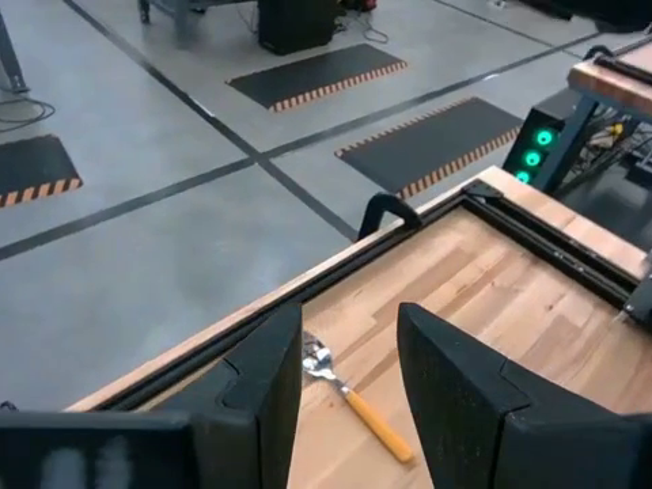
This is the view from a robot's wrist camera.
Measured at the fingertips, my distance to the light orange handle located at (389,439) is 17.0 in.
